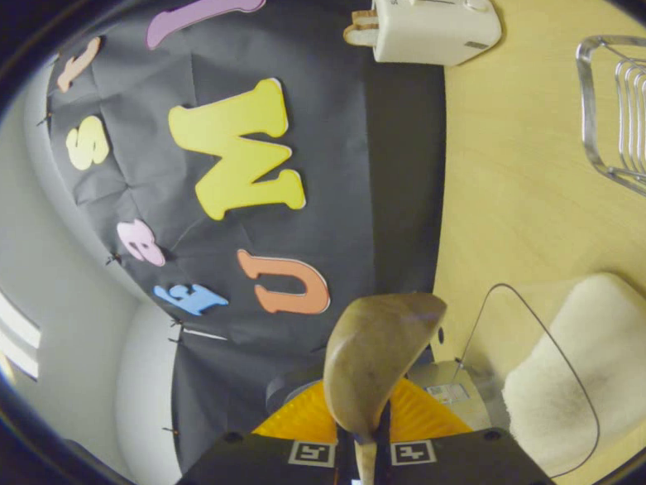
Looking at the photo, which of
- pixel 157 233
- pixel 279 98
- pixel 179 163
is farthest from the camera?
pixel 157 233

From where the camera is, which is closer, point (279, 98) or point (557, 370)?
point (557, 370)

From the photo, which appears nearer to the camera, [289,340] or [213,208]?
[213,208]

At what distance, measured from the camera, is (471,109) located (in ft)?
1.261

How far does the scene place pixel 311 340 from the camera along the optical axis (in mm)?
1051

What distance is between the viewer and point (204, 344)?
119.0 cm

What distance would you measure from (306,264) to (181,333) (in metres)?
0.929

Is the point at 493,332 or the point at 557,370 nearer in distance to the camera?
the point at 557,370

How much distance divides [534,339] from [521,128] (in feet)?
1.092

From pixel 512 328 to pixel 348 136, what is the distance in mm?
520

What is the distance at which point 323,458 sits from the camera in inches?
2.09

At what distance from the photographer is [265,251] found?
30.29 inches

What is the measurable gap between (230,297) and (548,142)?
3.256 ft

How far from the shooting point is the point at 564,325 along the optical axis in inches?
8.10

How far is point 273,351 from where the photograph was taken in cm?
114.0

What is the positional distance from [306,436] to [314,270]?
0.726 meters

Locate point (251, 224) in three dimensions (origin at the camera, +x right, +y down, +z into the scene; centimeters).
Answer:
(-19.2, -5.7, 71.0)

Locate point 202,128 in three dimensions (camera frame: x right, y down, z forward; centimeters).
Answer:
(-28.1, -29.9, 52.9)

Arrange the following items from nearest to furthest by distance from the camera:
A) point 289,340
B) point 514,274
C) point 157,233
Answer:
point 514,274 < point 157,233 < point 289,340

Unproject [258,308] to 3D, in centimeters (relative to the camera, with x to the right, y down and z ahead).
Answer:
(-24.0, 26.4, 94.8)

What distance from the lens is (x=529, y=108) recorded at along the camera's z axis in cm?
23.1

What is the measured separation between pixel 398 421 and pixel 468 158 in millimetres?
520

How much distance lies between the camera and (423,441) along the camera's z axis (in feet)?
0.187
